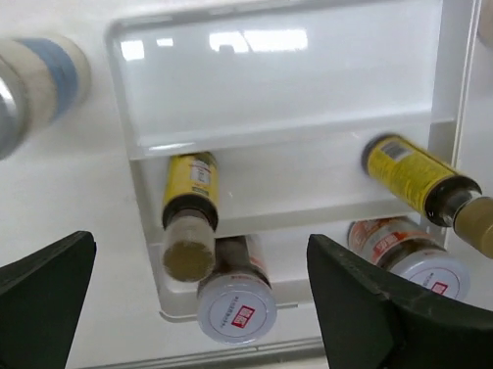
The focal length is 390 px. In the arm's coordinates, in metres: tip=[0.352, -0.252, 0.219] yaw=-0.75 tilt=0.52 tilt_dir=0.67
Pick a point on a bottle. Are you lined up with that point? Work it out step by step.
Bottle: at (447, 197)
Where the gripper would land: (187, 134)
Gap right in the picture ≈ 0.161 m
Gap up in the picture ≈ -0.017 m
Picture right, in the arm's axes = (cos(yaw), sin(yaw)) = (cos(-0.75), sin(-0.75)) = (0.732, -0.682)
Picture up, in the arm's axes = (-sin(yaw), cos(yaw)) = (0.682, 0.732)
Move = gap right · picture right + gap up · picture up = 0.161 · (0.732, -0.682) + (-0.017) · (0.682, 0.732) = (0.106, -0.122) m
Goal = tip + move = (0.352, -0.252) + (0.106, -0.122) = (0.458, -0.374) m
Distance to move = √(0.106² + (-0.122)²) = 0.162 m
Lined up (within 0.02 m)? 0.162 ≥ 0.02, so no
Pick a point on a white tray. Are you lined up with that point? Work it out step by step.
White tray: at (281, 86)
Where the gripper would land: (187, 134)
Gap right in the picture ≈ 0.079 m
Gap up in the picture ≈ 0.041 m
Picture right, in the arm's axes = (cos(yaw), sin(yaw)) = (cos(-0.75), sin(-0.75)) = (0.732, -0.682)
Picture up, in the arm's axes = (-sin(yaw), cos(yaw)) = (0.682, 0.732)
Move = gap right · picture right + gap up · picture up = 0.079 · (0.732, -0.682) + 0.041 · (0.682, 0.732) = (0.086, -0.024) m
Goal = tip + move = (0.352, -0.252) + (0.086, -0.024) = (0.438, -0.276) m
Distance to move = √(0.086² + (-0.024)²) = 0.089 m
Lined up (within 0.02 m)? 0.089 ≥ 0.02, so no
